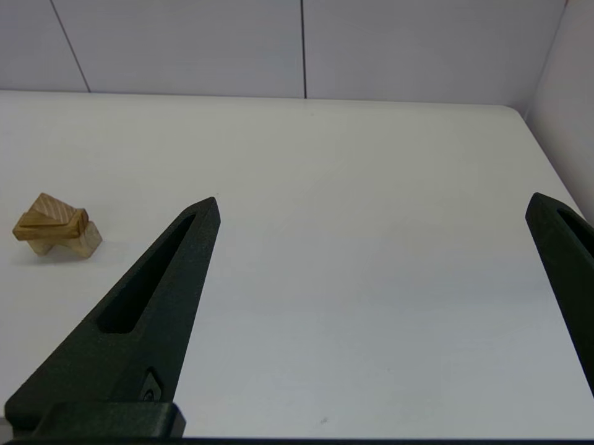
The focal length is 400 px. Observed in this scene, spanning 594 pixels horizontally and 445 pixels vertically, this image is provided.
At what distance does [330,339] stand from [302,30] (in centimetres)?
45.5

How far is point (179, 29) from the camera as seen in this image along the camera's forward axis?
610mm

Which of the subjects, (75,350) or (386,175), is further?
(386,175)

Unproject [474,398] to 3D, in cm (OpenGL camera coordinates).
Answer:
(12.8, -12.7, -27.5)

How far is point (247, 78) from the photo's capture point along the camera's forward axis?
646 millimetres

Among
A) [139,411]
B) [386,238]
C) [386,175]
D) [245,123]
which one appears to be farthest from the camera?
[245,123]

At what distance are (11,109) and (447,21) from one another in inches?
27.10

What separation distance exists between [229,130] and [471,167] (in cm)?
33.8

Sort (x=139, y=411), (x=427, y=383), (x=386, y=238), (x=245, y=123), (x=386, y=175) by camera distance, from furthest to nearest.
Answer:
(x=245, y=123)
(x=386, y=175)
(x=386, y=238)
(x=427, y=383)
(x=139, y=411)

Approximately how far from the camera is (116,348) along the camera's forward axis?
76 millimetres

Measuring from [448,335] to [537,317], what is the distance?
81 mm

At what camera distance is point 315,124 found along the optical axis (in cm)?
58.7

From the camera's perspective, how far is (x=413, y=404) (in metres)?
0.28

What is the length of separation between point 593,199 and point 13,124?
80.8 centimetres

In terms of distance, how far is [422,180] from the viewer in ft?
1.54

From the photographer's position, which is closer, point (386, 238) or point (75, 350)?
point (75, 350)

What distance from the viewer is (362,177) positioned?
483mm

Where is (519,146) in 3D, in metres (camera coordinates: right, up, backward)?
(0.302, 0.104, -0.514)

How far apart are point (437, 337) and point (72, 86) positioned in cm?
70.6

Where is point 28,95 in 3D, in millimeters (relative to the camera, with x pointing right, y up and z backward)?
(-453, 216, -723)

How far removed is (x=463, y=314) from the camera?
328mm

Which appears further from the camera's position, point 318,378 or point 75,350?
point 318,378

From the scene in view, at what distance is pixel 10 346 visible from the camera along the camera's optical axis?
0.35m
